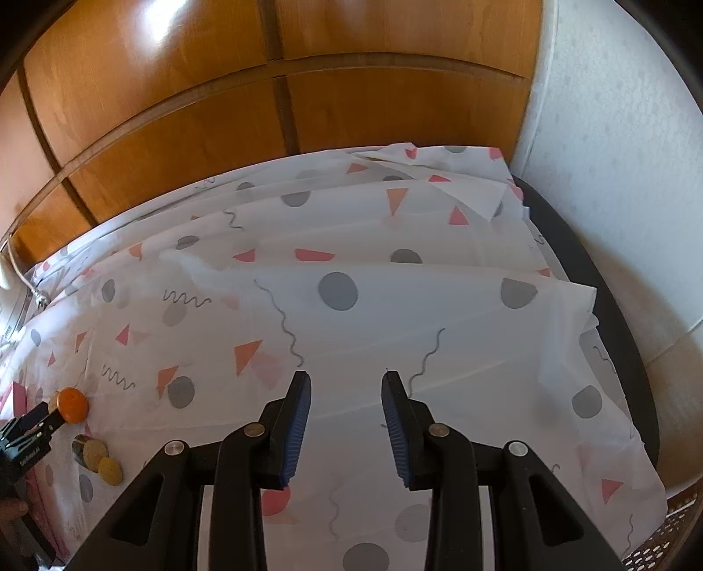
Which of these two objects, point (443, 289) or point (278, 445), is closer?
point (278, 445)

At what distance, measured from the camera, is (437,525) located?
0.043 m

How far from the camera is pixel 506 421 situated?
16.3 centimetres

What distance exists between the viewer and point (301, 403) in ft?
0.315

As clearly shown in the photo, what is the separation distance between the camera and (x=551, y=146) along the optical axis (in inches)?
10.98

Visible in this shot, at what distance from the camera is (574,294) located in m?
0.156

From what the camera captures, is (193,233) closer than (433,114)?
Yes

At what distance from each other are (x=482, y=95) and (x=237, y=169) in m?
0.378

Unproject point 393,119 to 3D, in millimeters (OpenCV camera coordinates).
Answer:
(67, -259, 304)

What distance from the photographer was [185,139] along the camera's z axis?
265 millimetres

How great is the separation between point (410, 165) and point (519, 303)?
0.216 m

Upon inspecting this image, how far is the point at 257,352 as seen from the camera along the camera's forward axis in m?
0.209

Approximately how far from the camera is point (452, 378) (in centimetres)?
18.4

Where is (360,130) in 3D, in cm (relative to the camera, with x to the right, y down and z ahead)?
(2.1, -24.2, 31.3)

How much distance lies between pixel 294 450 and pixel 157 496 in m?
0.048

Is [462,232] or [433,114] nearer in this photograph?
[462,232]

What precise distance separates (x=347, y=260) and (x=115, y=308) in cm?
28.8
